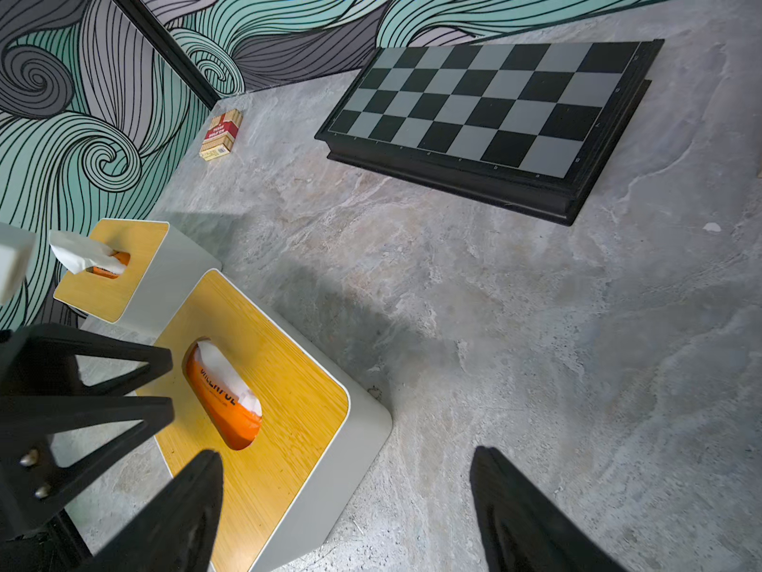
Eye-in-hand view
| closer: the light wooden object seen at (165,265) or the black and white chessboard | The black and white chessboard. |
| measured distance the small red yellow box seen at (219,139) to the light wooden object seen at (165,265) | 12 inches. |
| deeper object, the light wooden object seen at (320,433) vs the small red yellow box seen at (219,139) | The small red yellow box. |
